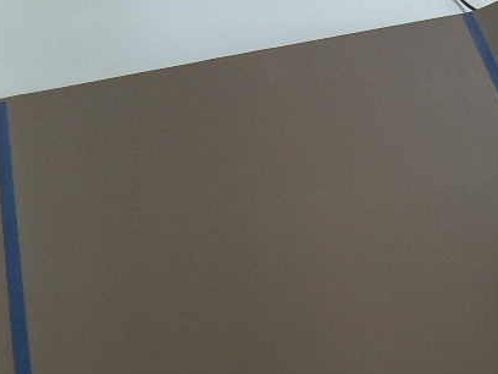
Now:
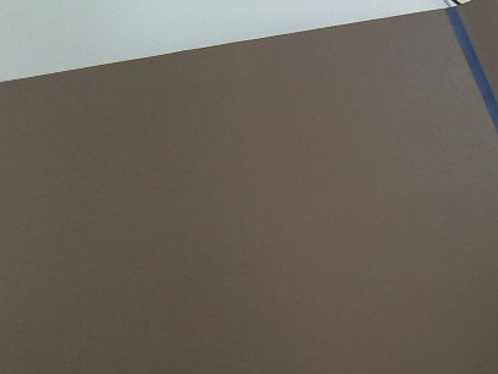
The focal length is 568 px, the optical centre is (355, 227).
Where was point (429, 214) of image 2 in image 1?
[453, 210]
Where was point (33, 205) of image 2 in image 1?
[77, 208]
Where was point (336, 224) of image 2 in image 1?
[365, 221]
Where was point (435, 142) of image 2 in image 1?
[457, 141]
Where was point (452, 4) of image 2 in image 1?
[467, 9]
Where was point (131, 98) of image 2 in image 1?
[166, 104]
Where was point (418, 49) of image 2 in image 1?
[438, 53]
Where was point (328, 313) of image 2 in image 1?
[360, 305]
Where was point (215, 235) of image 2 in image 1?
[250, 233]
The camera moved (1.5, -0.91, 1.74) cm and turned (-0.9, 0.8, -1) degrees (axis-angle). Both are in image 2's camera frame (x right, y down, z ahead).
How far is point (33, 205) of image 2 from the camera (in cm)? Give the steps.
In image 1: (77, 208)
Lens distortion: small
Without the rotation = (77, 208) rotated by (0.9, -0.8, 1) degrees = (67, 194)
Parallax in x = 67 − 33 = 34 px
Pixels from centre = 67 − 355 = -288 px
Depth = (focal length × move right − pixels from centre × move ahead) ÷ parallax = (568 × 1.5 − (-288) × 1.74) ÷ 34 = (852 − (-501.12)) ÷ 34 = 1353.12 ÷ 34 = 39.8 cm
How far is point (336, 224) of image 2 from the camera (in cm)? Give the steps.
In image 1: (365, 221)
Lens distortion: small
Without the rotation = (365, 221) rotated by (0.9, -0.8, 1) degrees = (357, 212)
Parallax in x = 357 − 336 = 21 px
Pixels from centre = 357 − 355 = 2 px
Depth = (focal length × move right − pixels from centre × move ahead) ÷ parallax = (568 × 1.5 − 2 × 1.74) ÷ 21 = (852 − 3.48) ÷ 21 = 848.52 ÷ 21 = 40.4 cm
